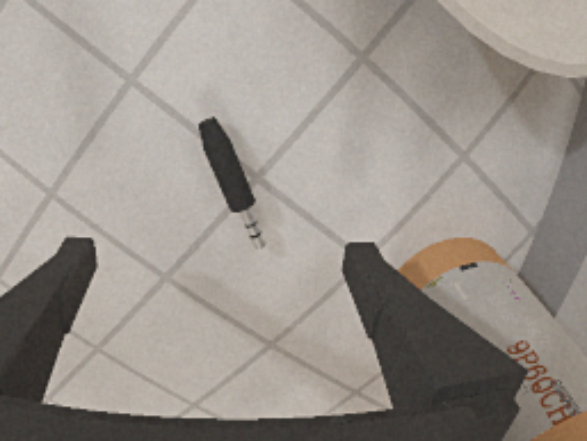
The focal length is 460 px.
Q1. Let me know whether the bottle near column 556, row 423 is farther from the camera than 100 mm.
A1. No.

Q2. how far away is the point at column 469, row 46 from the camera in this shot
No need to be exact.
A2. 113 mm.

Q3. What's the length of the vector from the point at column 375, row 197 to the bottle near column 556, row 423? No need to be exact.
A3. 78 mm.

